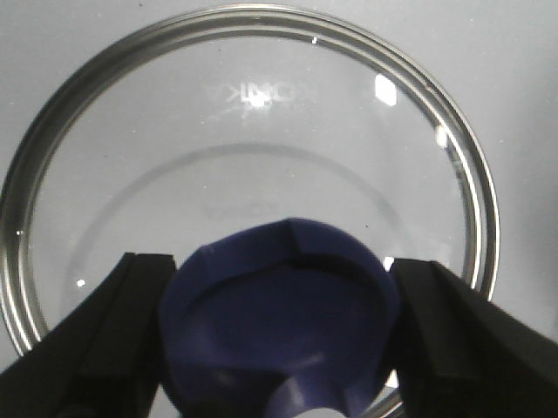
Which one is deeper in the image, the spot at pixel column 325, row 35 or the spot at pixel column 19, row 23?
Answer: The spot at pixel column 19, row 23
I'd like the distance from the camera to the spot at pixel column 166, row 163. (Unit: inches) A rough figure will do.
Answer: 8 inches
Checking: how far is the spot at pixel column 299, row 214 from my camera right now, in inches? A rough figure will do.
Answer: 8 inches
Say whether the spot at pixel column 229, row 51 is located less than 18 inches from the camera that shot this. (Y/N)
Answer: Y
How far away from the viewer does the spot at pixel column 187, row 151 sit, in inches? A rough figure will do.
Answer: 8 inches
